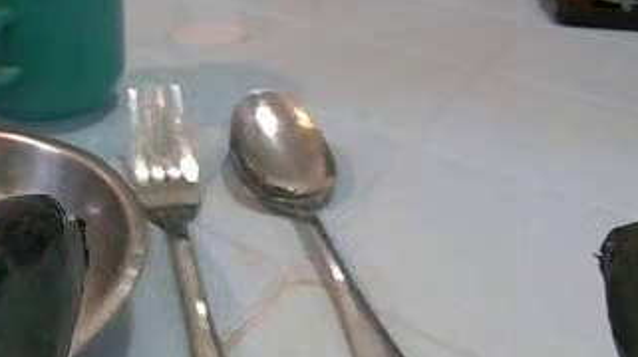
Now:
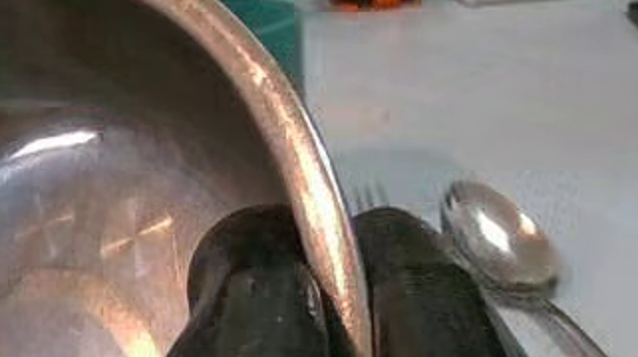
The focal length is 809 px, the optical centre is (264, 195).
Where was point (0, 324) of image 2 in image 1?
out of view
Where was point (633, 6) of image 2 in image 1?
out of view
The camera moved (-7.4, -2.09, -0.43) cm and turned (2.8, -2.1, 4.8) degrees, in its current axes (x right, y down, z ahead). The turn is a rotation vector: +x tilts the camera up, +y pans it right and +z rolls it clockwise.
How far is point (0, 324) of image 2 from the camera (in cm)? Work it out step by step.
In image 1: out of view, so can't triangulate
Depth ~ 15.8 cm
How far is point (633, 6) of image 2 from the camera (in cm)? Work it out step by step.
In image 1: out of view, so can't triangulate
Depth ~ 62.8 cm
